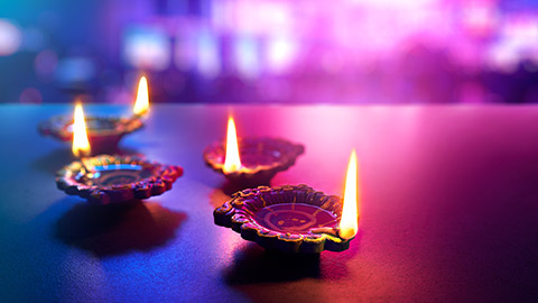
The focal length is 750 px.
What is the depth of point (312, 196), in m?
0.42
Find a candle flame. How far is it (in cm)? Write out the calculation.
Location: (350, 201)
Edge pixels: (348, 238), (353, 149)
Apparent span = sqrt((353 - 348)**2 + (238 - 149)**2) = 89 px
Real span ~ 4.3 cm
Depth = focal length * real span / apparent span = 750 * 4.3 / 89 = 36.2 cm
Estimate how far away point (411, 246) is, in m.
0.39
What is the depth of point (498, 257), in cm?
38.1
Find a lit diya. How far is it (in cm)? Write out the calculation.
Location: (295, 216)
Edge pixels: (214, 218), (358, 214)
Apparent span = sqrt((358 - 214)**2 + (218 - 214)**2) = 144 px
Real span ~ 7.5 cm
Depth = focal length * real span / apparent span = 750 * 7.5 / 144 = 39.1 cm
